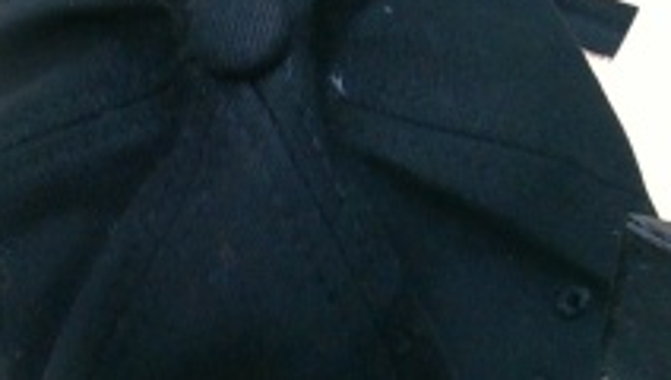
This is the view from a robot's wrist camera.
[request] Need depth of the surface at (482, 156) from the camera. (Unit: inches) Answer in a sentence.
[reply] In this image, the depth of the surface at (482, 156) is roughly 5.5 in.
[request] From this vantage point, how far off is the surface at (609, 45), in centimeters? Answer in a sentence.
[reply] The distance from the camera to the surface at (609, 45) is 23.6 cm.
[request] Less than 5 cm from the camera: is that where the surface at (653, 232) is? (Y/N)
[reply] N
